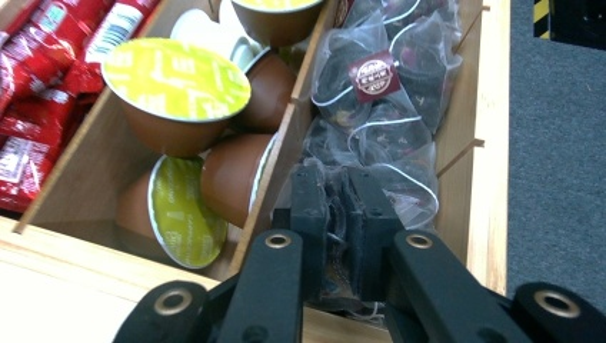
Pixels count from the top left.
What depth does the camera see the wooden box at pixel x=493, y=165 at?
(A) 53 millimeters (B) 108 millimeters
(B)
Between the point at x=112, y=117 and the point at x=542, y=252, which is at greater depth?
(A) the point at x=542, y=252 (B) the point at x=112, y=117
(A)
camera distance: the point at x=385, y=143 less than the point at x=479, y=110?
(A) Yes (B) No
(B)
